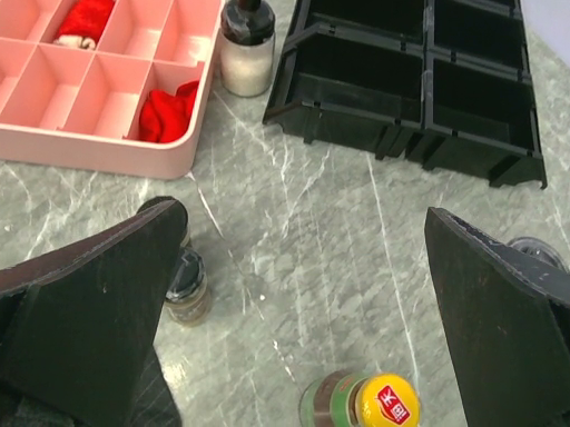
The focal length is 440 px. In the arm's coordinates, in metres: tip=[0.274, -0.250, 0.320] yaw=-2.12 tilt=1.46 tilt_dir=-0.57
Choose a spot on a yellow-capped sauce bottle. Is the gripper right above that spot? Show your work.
Yellow-capped sauce bottle: pixel (350, 398)
Where the gripper would land: (252, 358)
Offset right in the image ≈ 0.050 m
Offset up in the image ≈ -0.044 m
Image right, in the arm's axes = (cos(yaw), sin(yaw)) = (cos(-2.12), sin(-2.12)) = (-0.522, -0.853)
Image up, in the arm's axes = (-sin(yaw), cos(yaw)) = (0.853, -0.522)
Move = offset right × image right + offset up × image up = 0.050 × (-0.522, -0.853) + (-0.044) × (0.853, -0.522) = (-0.064, -0.020) m
Goal = tip + move = (0.274, -0.250) + (-0.064, -0.020) = (0.210, -0.270) m
Length of the move = √((-0.064)² + (-0.020)²) = 0.067 m
Lined up (within 0.02 m)? 0.067 ≥ 0.02, so no
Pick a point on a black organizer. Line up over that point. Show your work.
Black organizer: pixel (400, 66)
Where the gripper would land: (252, 358)
Offset right in the image ≈ 0.147 m
Offset up in the image ≈ 0.333 m
Image right, in the arm's axes = (cos(yaw), sin(yaw)) = (cos(-2.12), sin(-2.12)) = (-0.522, -0.853)
Image up, in the arm's axes = (-sin(yaw), cos(yaw)) = (0.853, -0.522)
Move = offset right × image right + offset up × image up = 0.147 × (-0.522, -0.853) + 0.333 × (0.853, -0.522) = (0.207, -0.299) m
Goal = tip + move = (0.274, -0.250) + (0.207, -0.299) = (0.481, -0.549) m
Length of the move = √(0.207² + (-0.299)²) = 0.364 m
Lined up already (within 0.02 m)? 0.364 ≥ 0.02, so no
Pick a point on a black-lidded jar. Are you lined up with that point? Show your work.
Black-lidded jar: pixel (246, 16)
Where the gripper would land: (252, 358)
Offset right in the image ≈ -0.044 m
Offset up in the image ≈ 0.313 m
Image right, in the arm's axes = (cos(yaw), sin(yaw)) = (cos(-2.12), sin(-2.12)) = (-0.522, -0.853)
Image up, in the arm's axes = (-sin(yaw), cos(yaw)) = (0.853, -0.522)
Move = offset right × image right + offset up × image up = -0.044 × (-0.522, -0.853) + 0.313 × (0.853, -0.522) = (0.290, -0.126) m
Goal = tip + move = (0.274, -0.250) + (0.290, -0.126) = (0.564, -0.376) m
Length of the move = √(0.290² + (-0.126)²) = 0.316 m
Lined up (within 0.02 m)? 0.316 ≥ 0.02, so no
